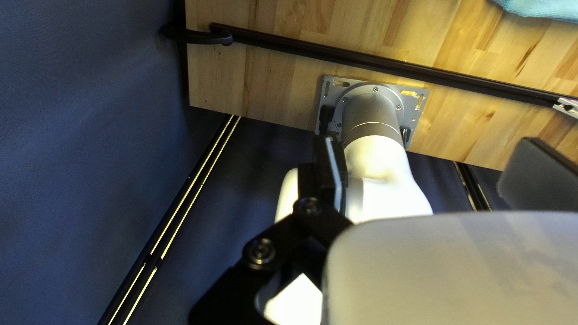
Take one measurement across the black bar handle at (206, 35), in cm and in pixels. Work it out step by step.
Real size ≈ 11.9 cm
Opposite edges: (160, 29), (233, 40)
Apparent size = √((233 − 160)² + (40 − 29)²) = 74 px
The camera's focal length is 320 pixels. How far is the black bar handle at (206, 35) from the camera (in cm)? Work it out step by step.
Distance = focal length × real size / apparent size = 320 × 11.9 / 74 = 51.5 cm
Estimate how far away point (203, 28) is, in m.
0.544
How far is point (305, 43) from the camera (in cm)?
52.9
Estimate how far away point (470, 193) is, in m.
0.759
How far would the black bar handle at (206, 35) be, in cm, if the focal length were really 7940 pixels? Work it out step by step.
Distance = focal length × real size / apparent size = 7940 × 11.9 / 74 = 1276.8 cm
